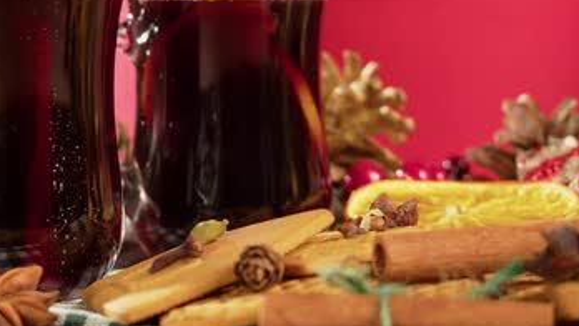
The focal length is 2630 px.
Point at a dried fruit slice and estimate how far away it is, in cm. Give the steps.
Position in the image: (470, 202)
Opposite edges: (350, 200), (576, 203)
Size in pixels = √((576 − 350)² + (203 − 200)²) = 226 px
Physical size ≈ 7.7 cm
Distance = focal length × physical size ÷ size in pixels = 2630 × 7.7 ÷ 226 = 89.6 cm
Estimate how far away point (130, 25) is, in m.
0.89
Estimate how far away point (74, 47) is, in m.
0.82
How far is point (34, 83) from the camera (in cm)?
81.5
